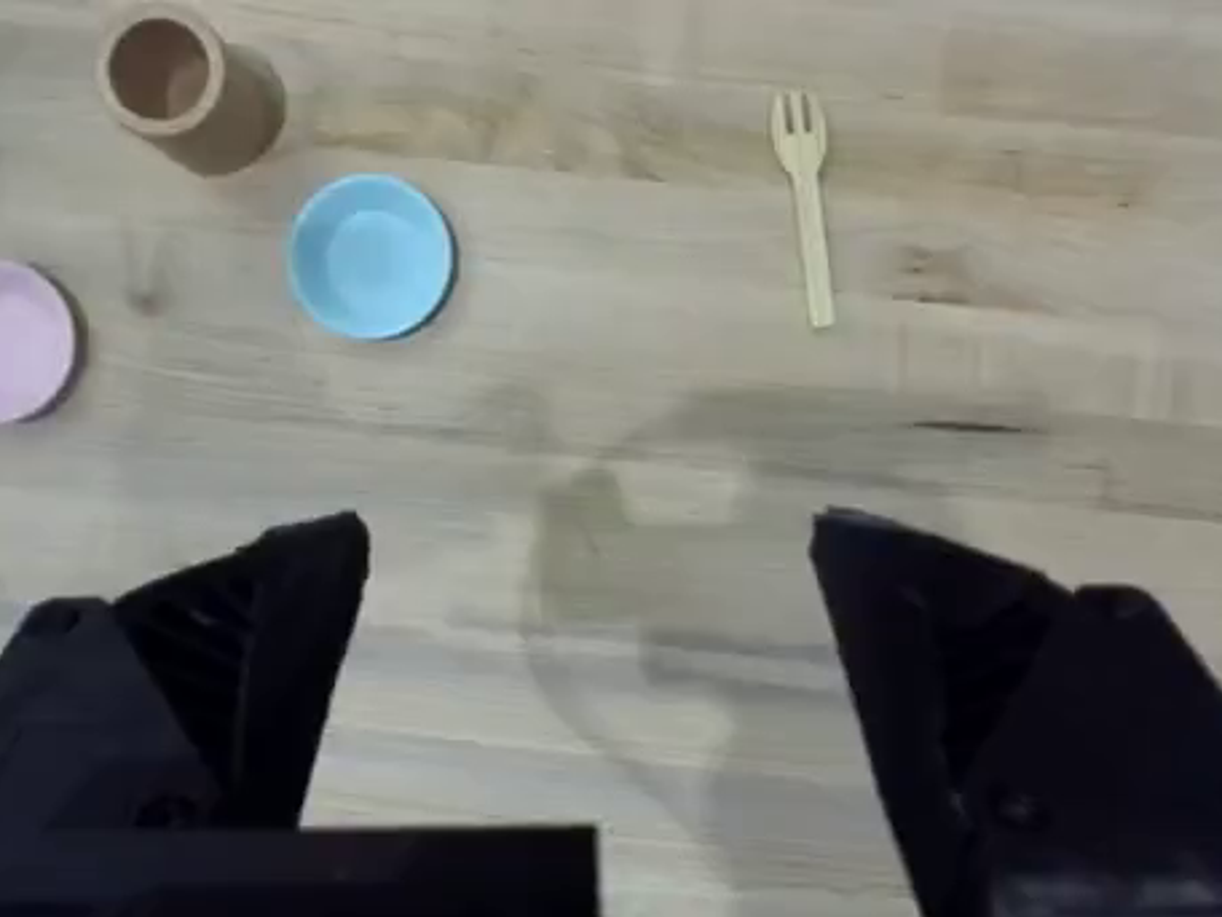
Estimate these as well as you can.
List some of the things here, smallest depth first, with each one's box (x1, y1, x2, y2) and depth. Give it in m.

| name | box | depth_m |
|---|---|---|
| brown wooden cup | [99, 3, 284, 174] | 0.456 |
| wooden fork | [772, 91, 836, 330] | 0.475 |
| light blue bowl | [287, 174, 456, 341] | 0.476 |

